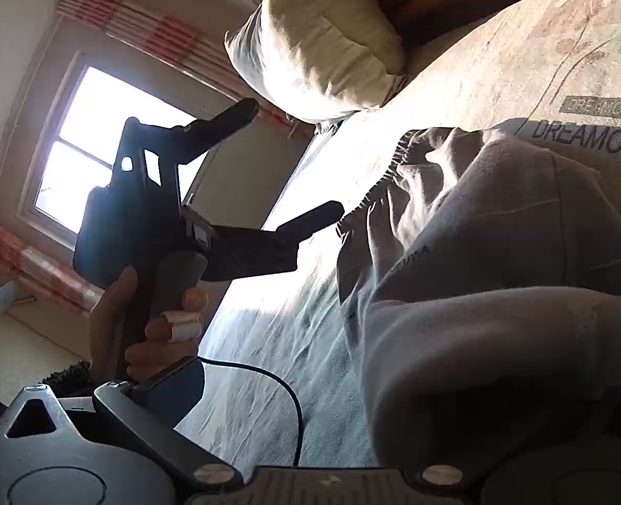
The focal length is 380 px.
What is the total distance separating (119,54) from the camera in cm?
225.6

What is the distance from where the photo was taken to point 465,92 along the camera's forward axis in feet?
1.049

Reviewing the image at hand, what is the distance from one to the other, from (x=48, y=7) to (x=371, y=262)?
309.5cm

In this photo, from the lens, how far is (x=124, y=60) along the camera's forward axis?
2285 mm

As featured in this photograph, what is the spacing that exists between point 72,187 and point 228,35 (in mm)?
2345

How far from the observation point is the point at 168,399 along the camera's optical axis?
0.103 meters

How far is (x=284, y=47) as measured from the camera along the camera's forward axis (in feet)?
2.053

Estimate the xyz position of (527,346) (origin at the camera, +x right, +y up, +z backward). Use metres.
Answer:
(0.051, -0.022, -0.080)

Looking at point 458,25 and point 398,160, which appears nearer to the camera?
point 398,160

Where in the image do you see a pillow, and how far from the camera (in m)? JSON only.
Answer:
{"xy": [318, 35], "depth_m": 0.572}

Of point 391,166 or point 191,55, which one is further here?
point 191,55

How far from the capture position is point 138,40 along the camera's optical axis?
83.47 inches

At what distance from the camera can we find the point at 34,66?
2155mm

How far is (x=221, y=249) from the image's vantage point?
0.245 m

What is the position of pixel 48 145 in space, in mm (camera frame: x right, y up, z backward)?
(-2067, 864, -2466)

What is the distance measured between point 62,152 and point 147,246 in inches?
122.21

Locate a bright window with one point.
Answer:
(99, 149)
